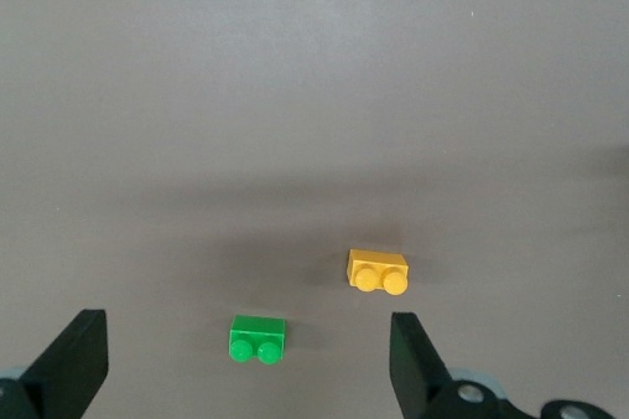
### In this wrist-cam shot, is the yellow block right of the fingers? (Y/N)
Y

### Determine how far the end effector tips are from the green two-stud brick. [centimetres]
42.0cm

### How far away does the yellow block sit from the point where this was shot (centimetres)?
52.6cm

